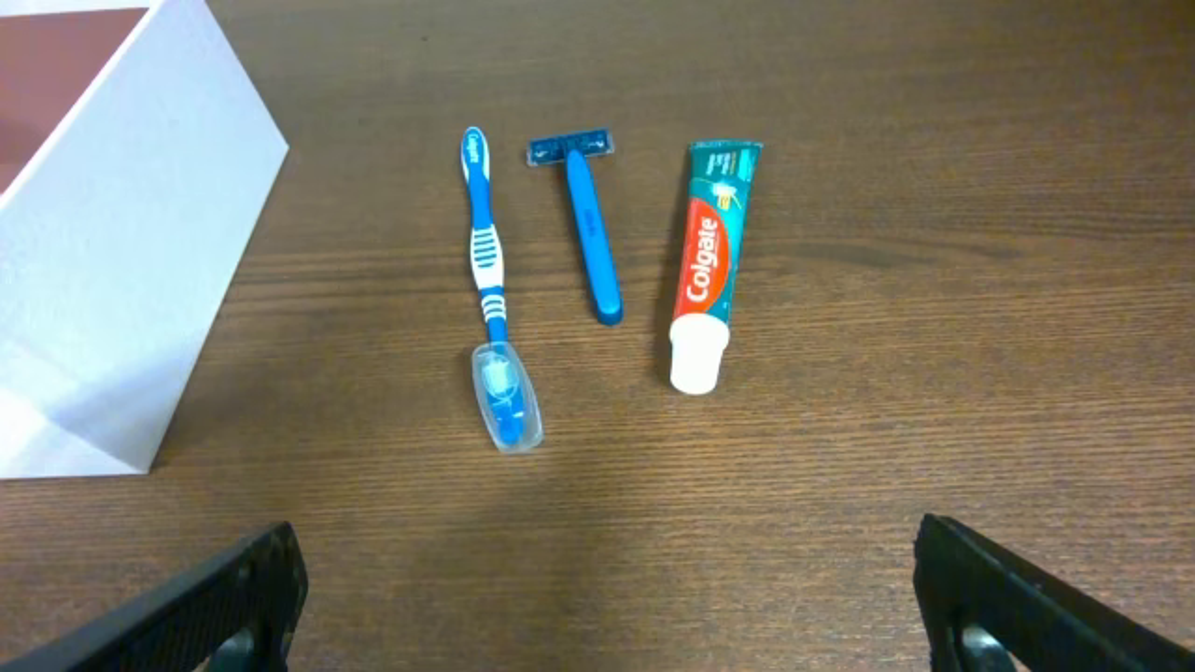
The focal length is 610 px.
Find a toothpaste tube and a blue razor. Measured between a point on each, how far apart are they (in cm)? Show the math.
Toothpaste tube: pixel (723, 157), depth ≈ 28.3 cm
Blue razor: pixel (566, 148), depth ≈ 30.2 cm
Difference in the image plane ≈ 7.5 cm
Depth difference = 30.2 - 28.3 = 1.9 cm
Total distance = sqrt(difference in the image plane^2 + depth difference^2) = sqrt(7.5^2 + 1.9^2) = 7.7 cm
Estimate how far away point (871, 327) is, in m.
0.24
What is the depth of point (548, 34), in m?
0.38
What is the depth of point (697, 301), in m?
0.22
